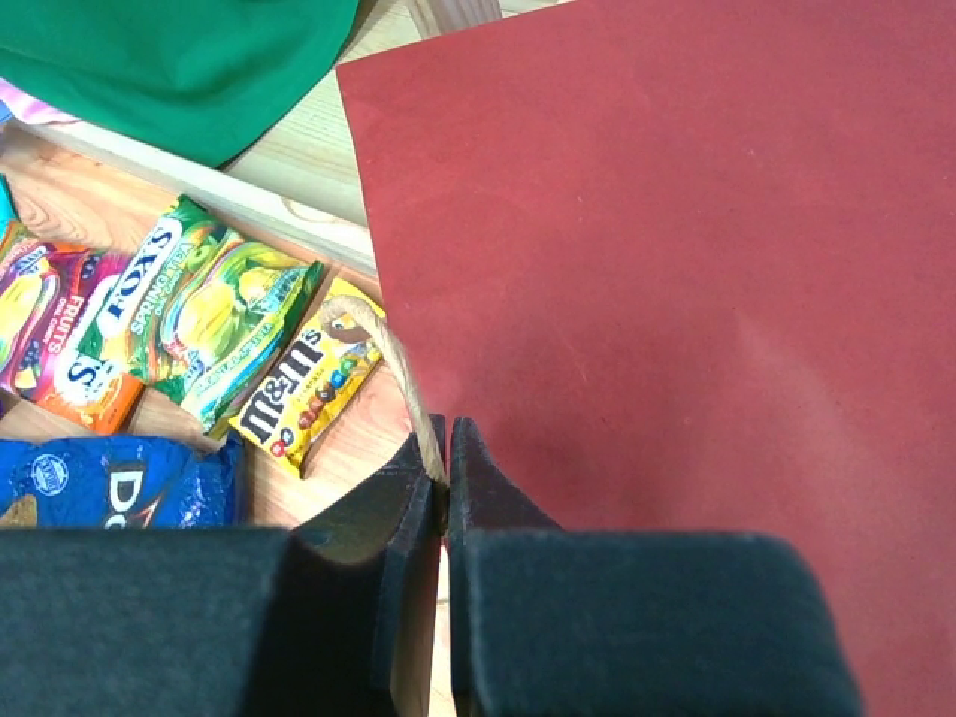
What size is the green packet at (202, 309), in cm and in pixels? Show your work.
Real size ~ 12.1 cm
Edge pixels: (155, 385), (247, 239)
Apparent size = sqrt((247 - 155)**2 + (385 - 239)**2) = 173 px
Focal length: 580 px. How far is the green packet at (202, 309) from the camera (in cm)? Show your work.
Depth = focal length * real size / apparent size = 580 * 12.1 / 173 = 40.6 cm
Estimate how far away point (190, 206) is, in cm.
42.8
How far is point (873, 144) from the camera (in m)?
0.191
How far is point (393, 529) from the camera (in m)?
0.077
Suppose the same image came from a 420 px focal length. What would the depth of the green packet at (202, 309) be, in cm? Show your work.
Depth = focal length * real size / apparent size = 420 * 12.1 / 173 = 29.4 cm
